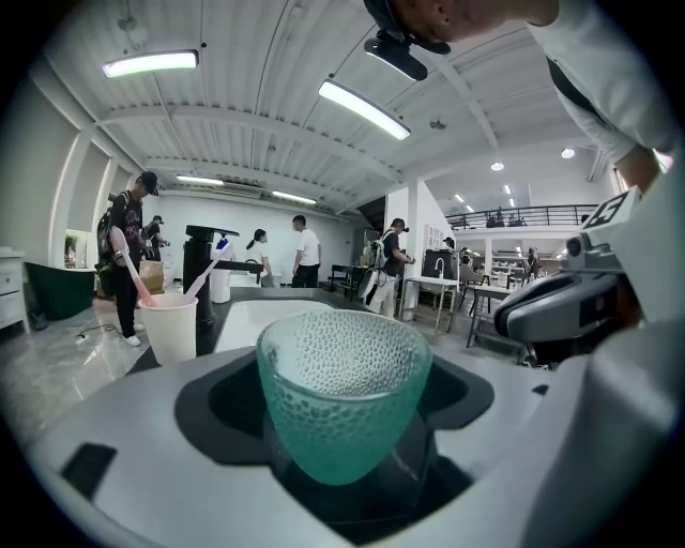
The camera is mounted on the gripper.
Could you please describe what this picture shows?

A fisheye view from a gripper shows a textured, translucent green vessel up close, with a sink behind it and several people standing around a bright, white-walled room.

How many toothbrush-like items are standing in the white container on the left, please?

Two

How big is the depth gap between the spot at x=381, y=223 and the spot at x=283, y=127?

2.93m

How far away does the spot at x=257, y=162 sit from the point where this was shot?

2.92m

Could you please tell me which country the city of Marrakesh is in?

Marrakesh is in Morocco.

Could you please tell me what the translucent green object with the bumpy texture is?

A glass cup or bowl

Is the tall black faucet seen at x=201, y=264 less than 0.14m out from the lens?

no

